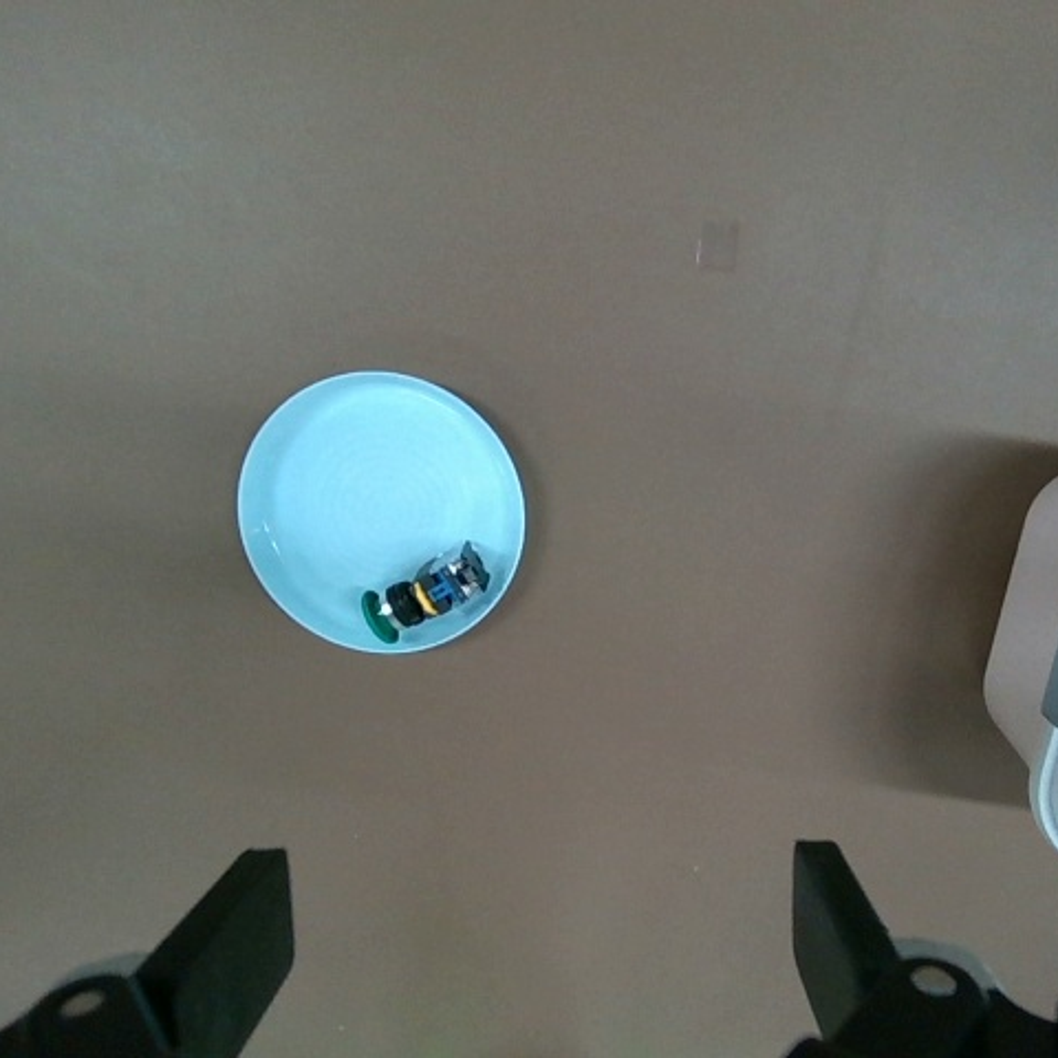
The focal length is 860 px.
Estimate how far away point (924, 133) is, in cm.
50.8
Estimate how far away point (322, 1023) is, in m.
0.660
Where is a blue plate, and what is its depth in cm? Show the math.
Pixel: (371, 472)
Opposite edges: (239, 512), (523, 512)
Span in pixels = 523 - 239 = 284 px
Real span ~ 18.4 cm
Distance = focal length * real span / span in pixels = 860 * 18.4 / 284 = 55.7 cm
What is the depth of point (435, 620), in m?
0.571
